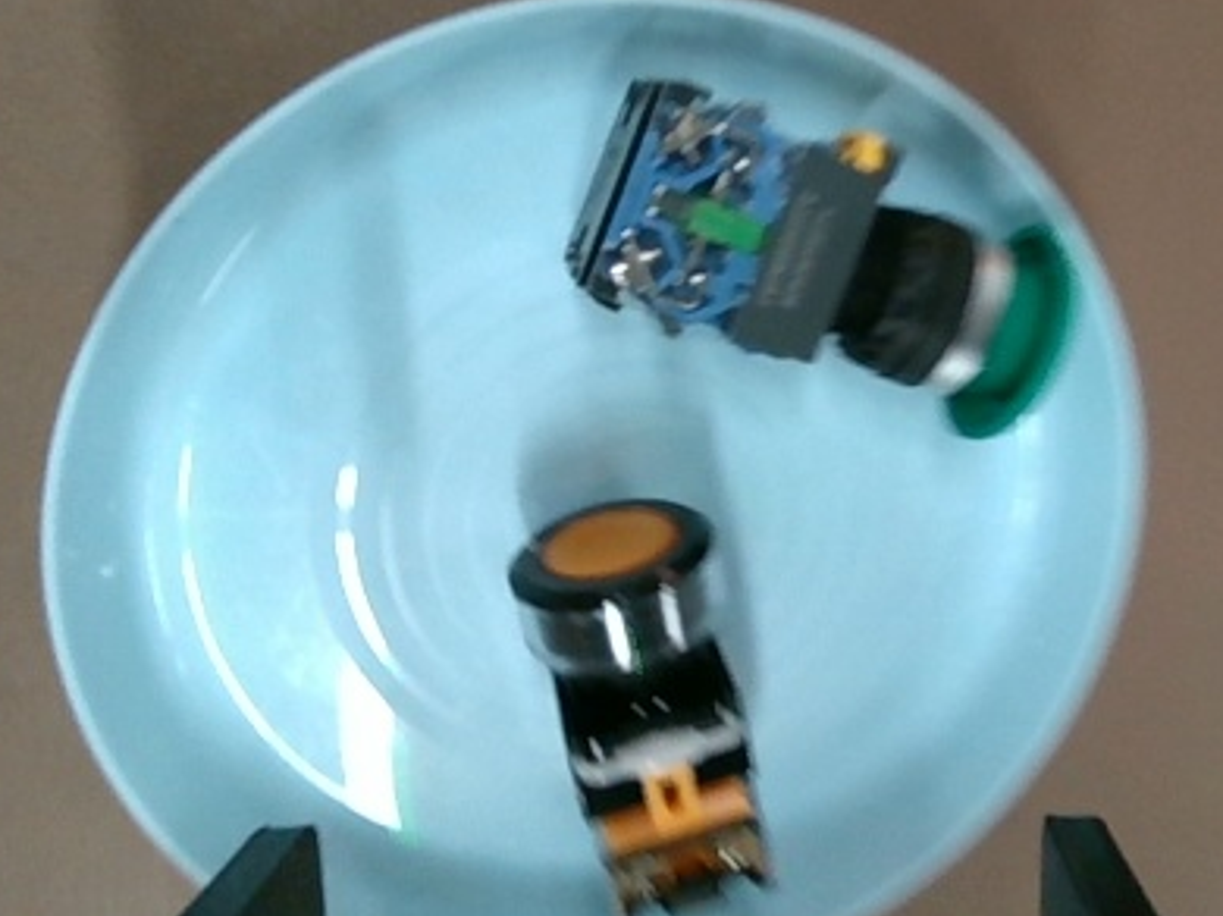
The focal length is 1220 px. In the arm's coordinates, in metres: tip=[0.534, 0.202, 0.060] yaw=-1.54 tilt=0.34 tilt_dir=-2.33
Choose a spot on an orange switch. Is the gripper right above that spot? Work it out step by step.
Orange switch: pixel (625, 707)
Where the gripper would land: (644, 689)
Offset right in the picture ~ -0.003 m
Offset up in the picture ~ -0.003 m
Picture right, in the arm's axes = (cos(yaw), sin(yaw)) = (cos(-1.54), sin(-1.54)) = (0.031, -1.000)
Picture up, in the arm's axes = (-sin(yaw), cos(yaw)) = (1.000, 0.031)
Move = offset right * picture right + offset up * picture up = -0.003 * (0.031, -1.000) + (-0.003) * (1.000, 0.031) = (-0.003, 0.003) m
Goal = tip + move = (0.534, 0.202) + (-0.003, 0.003) = (0.531, 0.205) m
Distance to move = sqrt((-0.003)**2 + 0.003**2) = 0.004 m
Lined up (within 0.02 m)? 0.004 < 0.02, so yes
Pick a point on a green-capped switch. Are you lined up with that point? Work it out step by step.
Green-capped switch: pixel (820, 261)
Where the gripper would land: (644, 689)
Offset right in the picture ~ 0.030 m
Offset up in the picture ~ 0.070 m
Picture right, in the arm's axes = (cos(yaw), sin(yaw)) = (cos(-1.54), sin(-1.54)) = (0.031, -1.000)
Picture up, in the arm's axes = (-sin(yaw), cos(yaw)) = (1.000, 0.031)
Move = offset right * picture right + offset up * picture up = 0.030 * (0.031, -1.000) + 0.070 * (1.000, 0.031) = (0.071, -0.028) m
Goal = tip + move = (0.534, 0.202) + (0.071, -0.028) = (0.605, 0.174) m
Distance to move = sqrt(0.071**2 + (-0.028)**2) = 0.076 m
Lined up (within 0.02 m)? 0.076 >= 0.02, so no
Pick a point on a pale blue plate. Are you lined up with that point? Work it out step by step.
Pale blue plate: pixel (224, 472)
Where the gripper would land: (644, 689)
Offset right in the picture ~ -0.064 m
Offset up in the picture ~ 0.036 m
Picture right, in the arm's axes = (cos(yaw), sin(yaw)) = (cos(-1.54), sin(-1.54)) = (0.031, -1.000)
Picture up, in the arm's axes = (-sin(yaw), cos(yaw)) = (1.000, 0.031)
Move = offset right * picture right + offset up * picture up = -0.064 * (0.031, -1.000) + 0.036 * (1.000, 0.031) = (0.034, 0.065) m
Goal = tip + move = (0.534, 0.202) + (0.034, 0.065) = (0.568, 0.267) m
Distance to move = sqrt(0.034**2 + 0.065**2) = 0.073 m
Lined up (within 0.02 m)? 0.073 >= 0.02, so no
